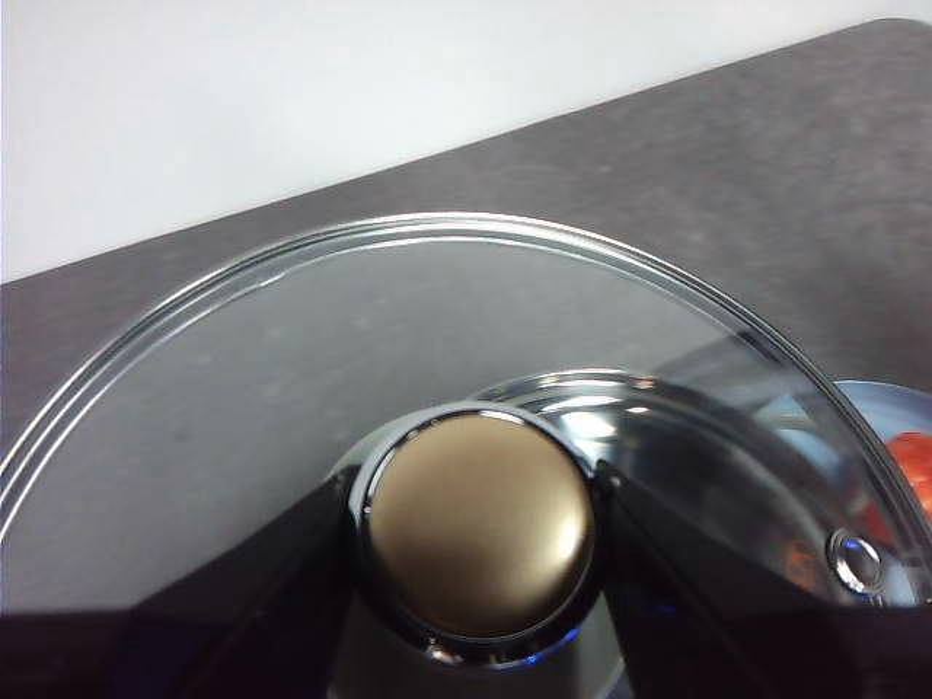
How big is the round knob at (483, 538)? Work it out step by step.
Physical span ≈ 3.4 cm
Edges: (453, 417), (508, 636)
Apparent span = √((508 - 453)² + (636 - 417)²) = 226 px
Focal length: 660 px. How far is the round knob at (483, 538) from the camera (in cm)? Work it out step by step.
Distance from the camera = focal length × physical span / apparent span = 660 × 3.4 / 226 = 9.9 cm
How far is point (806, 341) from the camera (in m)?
0.563
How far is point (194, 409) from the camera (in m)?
0.167
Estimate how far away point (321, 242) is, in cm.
17.7
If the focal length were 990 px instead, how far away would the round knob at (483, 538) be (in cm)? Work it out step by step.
Distance from the camera = focal length × physical span / apparent span = 990 × 3.4 / 226 = 14.9 cm
